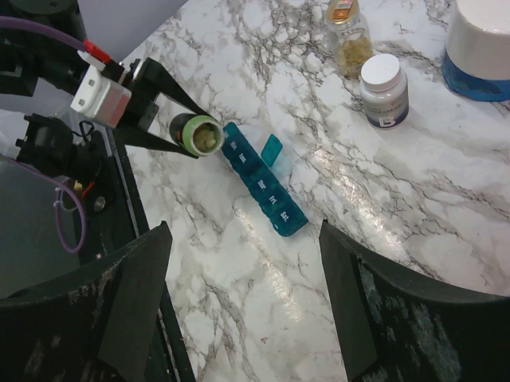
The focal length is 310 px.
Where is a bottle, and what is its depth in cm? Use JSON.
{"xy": [383, 87], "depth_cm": 32.3}
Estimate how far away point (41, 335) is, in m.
0.06
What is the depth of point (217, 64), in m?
0.58
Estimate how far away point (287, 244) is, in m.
0.40
